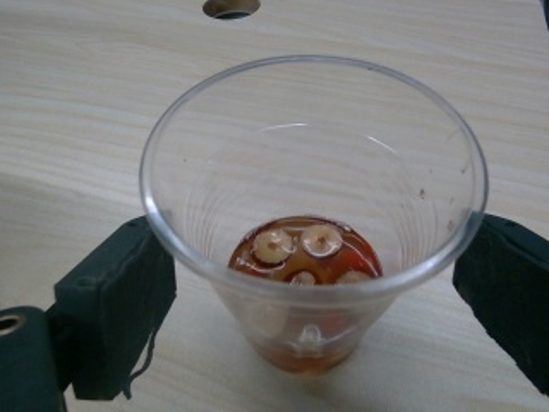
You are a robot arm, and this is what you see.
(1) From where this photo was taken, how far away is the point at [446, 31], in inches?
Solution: ~11in
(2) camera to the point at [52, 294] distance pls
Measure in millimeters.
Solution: ~166mm
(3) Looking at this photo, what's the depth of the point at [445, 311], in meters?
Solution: ~0.15m
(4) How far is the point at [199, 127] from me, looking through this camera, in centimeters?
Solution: ~11cm
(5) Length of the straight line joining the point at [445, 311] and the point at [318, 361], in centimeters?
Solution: ~6cm
